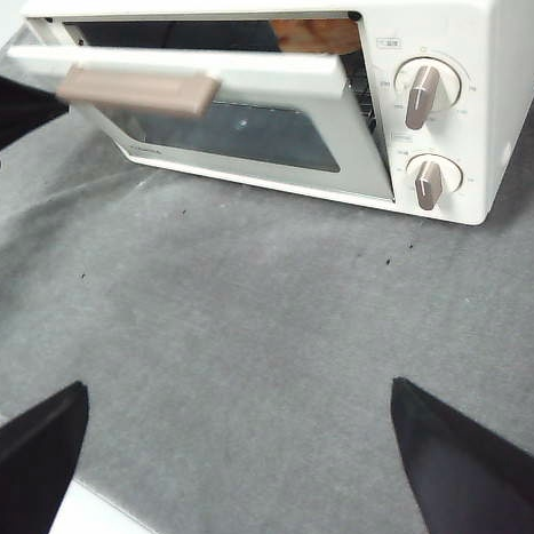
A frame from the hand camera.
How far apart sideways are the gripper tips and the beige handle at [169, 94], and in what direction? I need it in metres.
left by 0.047

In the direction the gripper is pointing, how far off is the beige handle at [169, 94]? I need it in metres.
0.263

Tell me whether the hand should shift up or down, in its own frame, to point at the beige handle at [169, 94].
up

